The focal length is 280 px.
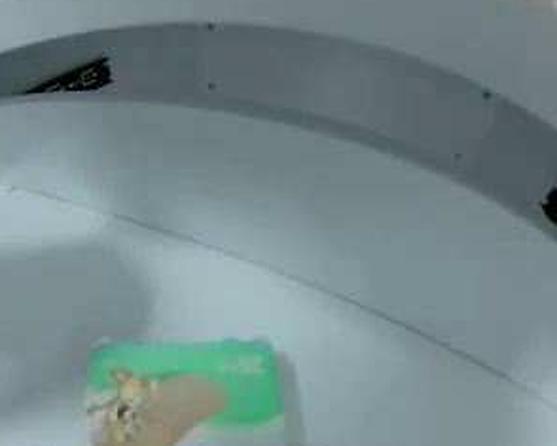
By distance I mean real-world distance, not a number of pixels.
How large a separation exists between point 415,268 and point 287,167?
0.066m

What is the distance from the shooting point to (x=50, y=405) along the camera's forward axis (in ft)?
0.241

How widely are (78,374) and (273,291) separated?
0.103 meters

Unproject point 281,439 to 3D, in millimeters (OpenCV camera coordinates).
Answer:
(6, 69, 79)

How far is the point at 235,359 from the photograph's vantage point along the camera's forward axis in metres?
0.097

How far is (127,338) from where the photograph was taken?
0.107 meters

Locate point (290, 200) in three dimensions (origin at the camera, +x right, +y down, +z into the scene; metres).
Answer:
(0.005, -0.009, 0.125)

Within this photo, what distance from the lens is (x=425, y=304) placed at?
0.134 m

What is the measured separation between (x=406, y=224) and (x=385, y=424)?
3.13 inches

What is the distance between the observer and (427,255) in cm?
11.8

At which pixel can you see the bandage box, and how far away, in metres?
(192, 407), 0.079 metres

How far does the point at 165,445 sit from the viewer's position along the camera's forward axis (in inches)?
2.60

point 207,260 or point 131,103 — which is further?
point 207,260

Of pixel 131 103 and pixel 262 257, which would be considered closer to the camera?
pixel 131 103

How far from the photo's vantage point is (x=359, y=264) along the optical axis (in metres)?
0.134

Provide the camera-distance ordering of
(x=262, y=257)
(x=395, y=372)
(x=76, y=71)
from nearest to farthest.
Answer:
(x=395, y=372) < (x=262, y=257) < (x=76, y=71)

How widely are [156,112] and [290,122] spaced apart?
2.13 inches

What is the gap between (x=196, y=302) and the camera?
0.131 m
